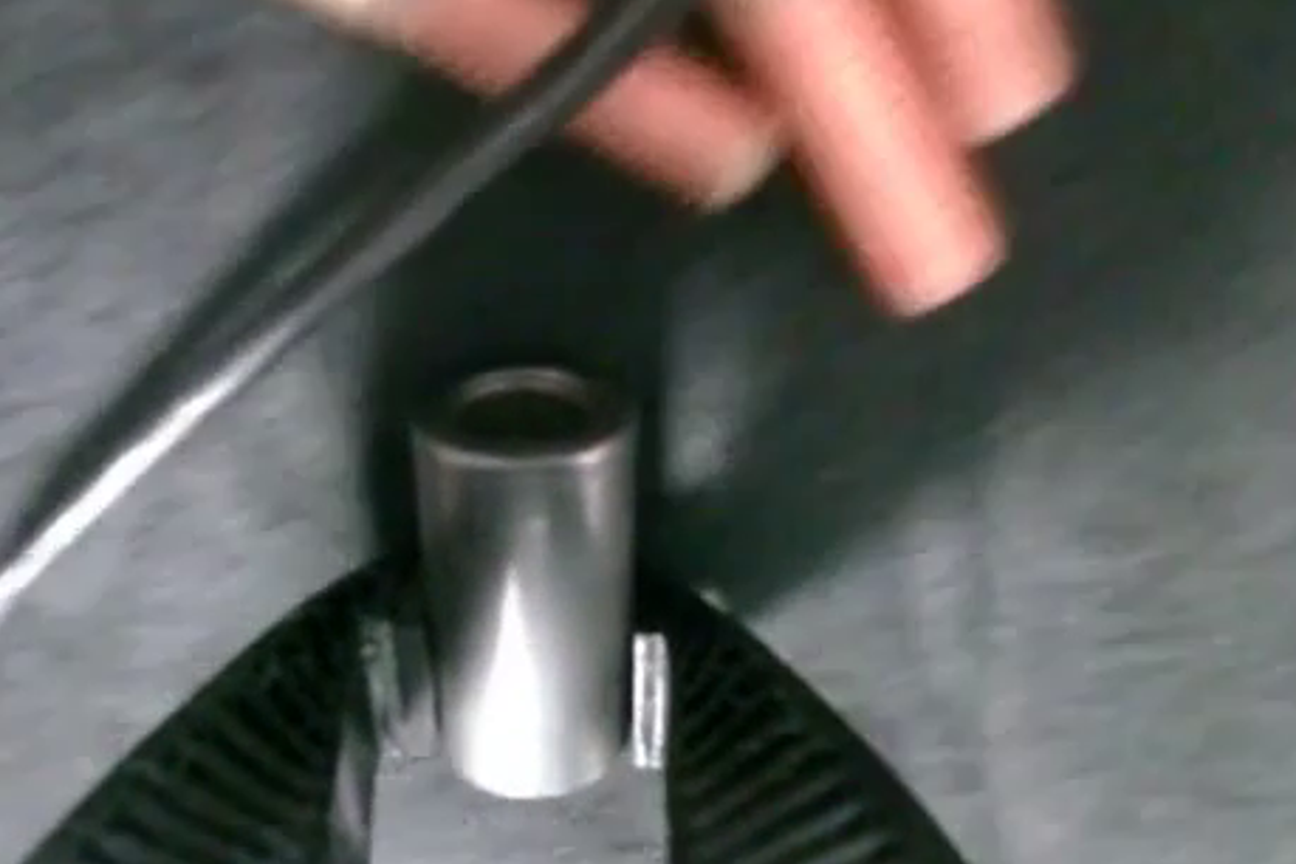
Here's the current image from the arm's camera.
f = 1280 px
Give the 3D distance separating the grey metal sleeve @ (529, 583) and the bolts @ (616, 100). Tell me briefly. roughly 4.1 centimeters
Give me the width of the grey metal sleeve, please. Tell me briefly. Best guess: 1.9 centimeters.
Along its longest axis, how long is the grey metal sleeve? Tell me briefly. Estimated 4.0 centimeters.
